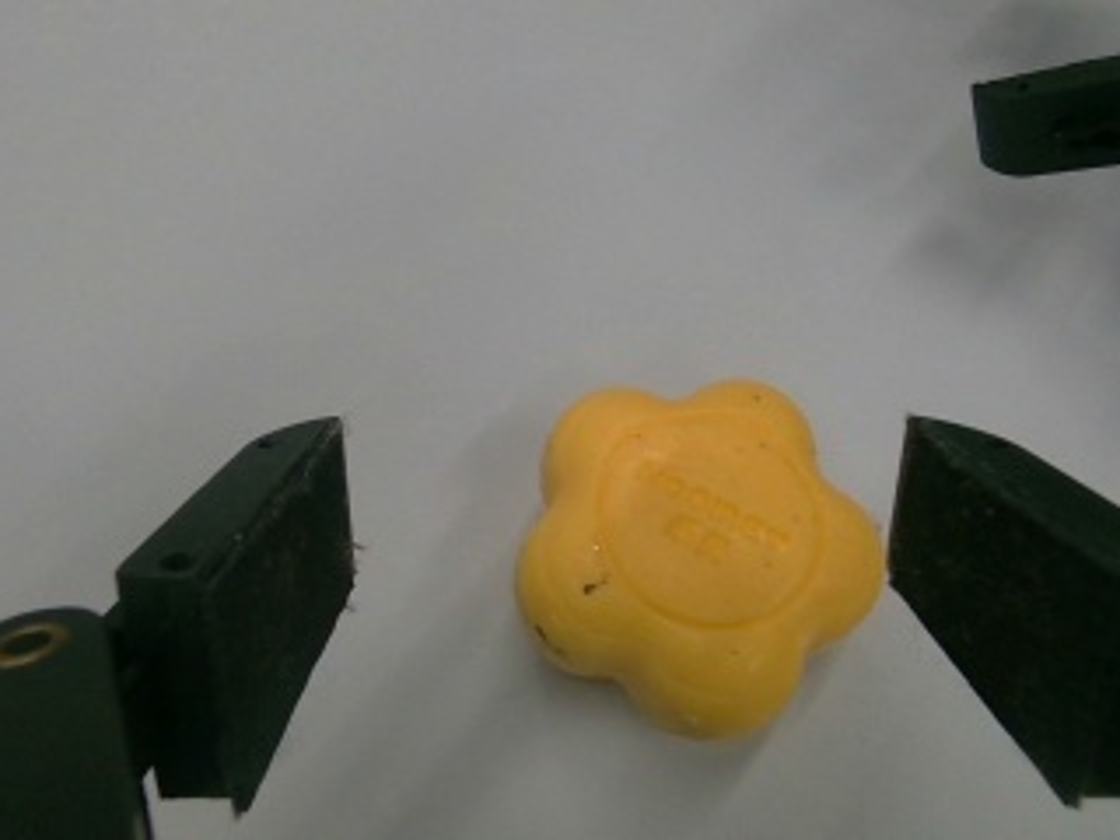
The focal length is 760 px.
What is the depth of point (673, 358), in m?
0.183
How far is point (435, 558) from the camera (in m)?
0.158
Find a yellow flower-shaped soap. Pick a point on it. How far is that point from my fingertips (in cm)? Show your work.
Where the fingertips would meet: at (607, 470), depth ~ 11.4 cm
Yellow flower-shaped soap: at (698, 554), depth ~ 12.5 cm
Forward = object depth - fingertip depth = 12.5 - 11.4 = 1.1 cm
Right of the fingertips ~ 1.6 cm
Down from the fingertips ~ 1.5 cm
Total distance = sqrt(forward**2 + right**2 + down**2) = sqrt(1.1**2 + 1.6**2 + 1.5**2) = 2.5 cm
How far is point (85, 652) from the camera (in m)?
0.062
